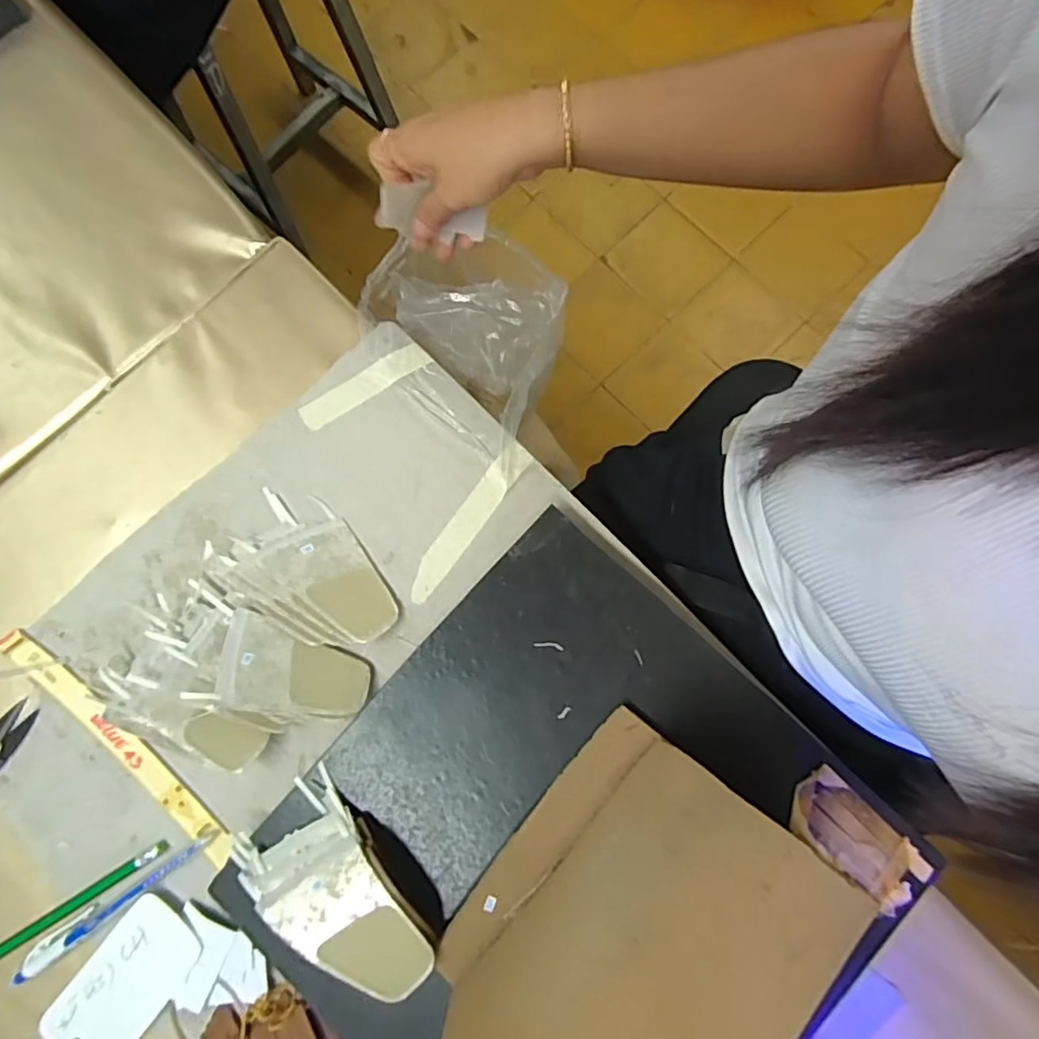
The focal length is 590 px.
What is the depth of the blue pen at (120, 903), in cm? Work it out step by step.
Edges: (12, 975), (217, 834)
True size across the line of sight ≈ 14.9 cm
Size in the image = √((217 - 12)² + (975 - 834)²) = 249 px
Distance from the camera = focal length × true size / size in the image = 590 × 14.9 / 249 = 35.3 cm
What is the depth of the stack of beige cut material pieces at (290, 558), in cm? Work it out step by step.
Edges: (260, 492), (400, 612)
True size across the line of sight ≈ 12.1 cm
Size in the image = √((400 - 260)² + (612 - 492)²) = 184 px
Distance from the camera = focal length × true size / size in the image = 590 × 12.1 / 184 = 38.8 cm
